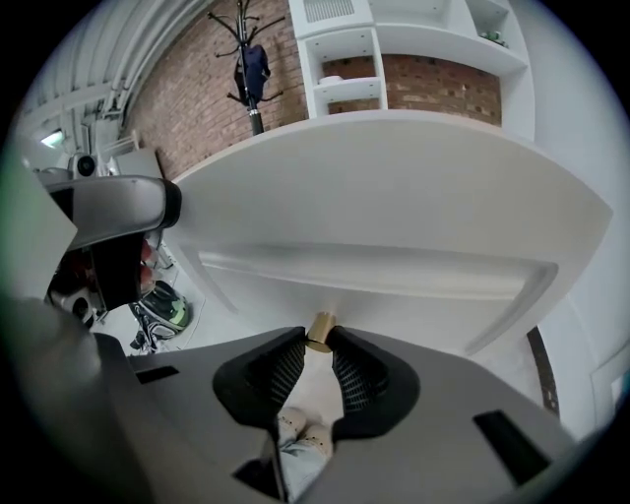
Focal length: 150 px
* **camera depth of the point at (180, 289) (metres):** 1.03
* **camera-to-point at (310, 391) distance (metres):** 0.49
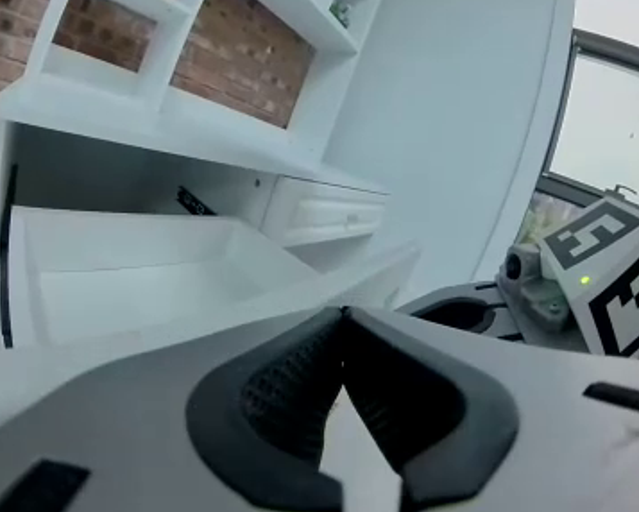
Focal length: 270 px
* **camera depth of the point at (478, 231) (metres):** 1.07
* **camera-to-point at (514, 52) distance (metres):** 0.84
